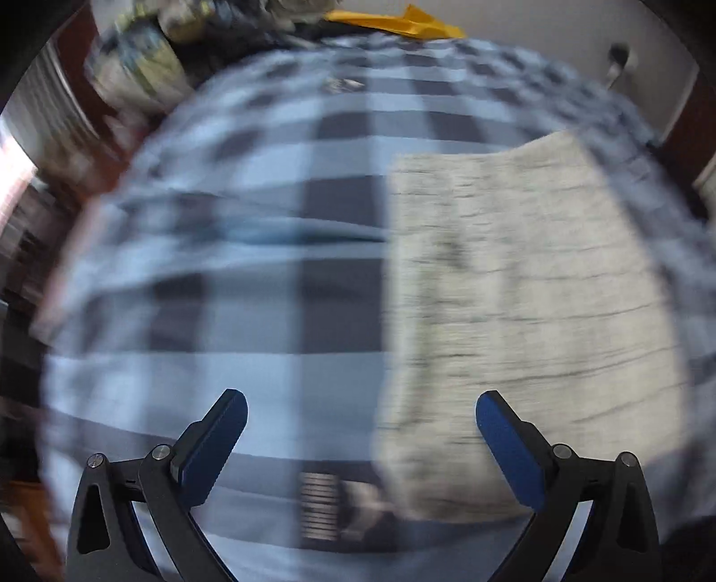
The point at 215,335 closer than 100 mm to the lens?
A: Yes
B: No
B: No
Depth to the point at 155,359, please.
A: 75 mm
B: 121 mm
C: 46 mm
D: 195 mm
D: 195 mm
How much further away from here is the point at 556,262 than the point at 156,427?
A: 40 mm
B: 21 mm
A: 40 mm
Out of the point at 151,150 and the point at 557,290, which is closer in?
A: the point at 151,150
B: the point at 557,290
B: the point at 557,290
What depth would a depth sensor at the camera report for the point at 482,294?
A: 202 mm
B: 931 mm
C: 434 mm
A: 202 mm
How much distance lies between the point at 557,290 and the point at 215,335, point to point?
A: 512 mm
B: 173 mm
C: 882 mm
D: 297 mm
D: 297 mm
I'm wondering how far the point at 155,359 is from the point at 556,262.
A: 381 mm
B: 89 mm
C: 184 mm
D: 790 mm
A: 381 mm
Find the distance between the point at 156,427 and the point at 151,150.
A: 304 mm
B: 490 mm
B: 490 mm
